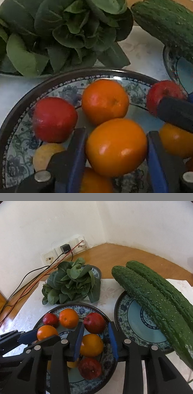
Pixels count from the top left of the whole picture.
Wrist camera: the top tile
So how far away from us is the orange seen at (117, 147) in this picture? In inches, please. 4.0 inches.
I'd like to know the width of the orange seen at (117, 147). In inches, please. 1.3 inches.
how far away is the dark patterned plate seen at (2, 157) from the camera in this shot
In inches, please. 4.5 inches.
